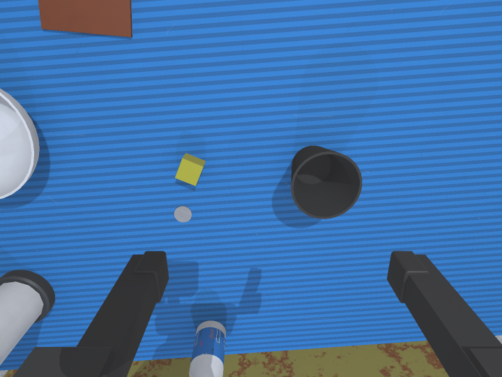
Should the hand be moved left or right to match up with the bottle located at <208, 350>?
left
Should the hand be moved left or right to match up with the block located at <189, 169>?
left
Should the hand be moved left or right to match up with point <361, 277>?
right
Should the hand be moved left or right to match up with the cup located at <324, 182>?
right
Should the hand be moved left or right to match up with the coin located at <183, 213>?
left
